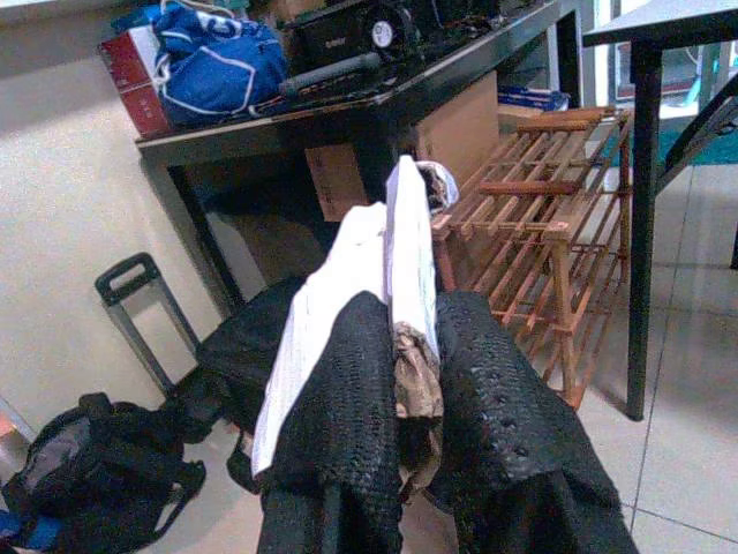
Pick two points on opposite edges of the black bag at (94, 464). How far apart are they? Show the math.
Real span ≈ 34.4 cm
Edges: (50, 422), (165, 531)
Span in the image = √((165 - 50)² + (531 - 422)²) = 158 px
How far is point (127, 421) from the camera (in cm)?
92.2
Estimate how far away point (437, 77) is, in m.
0.874
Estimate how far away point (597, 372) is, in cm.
103.3
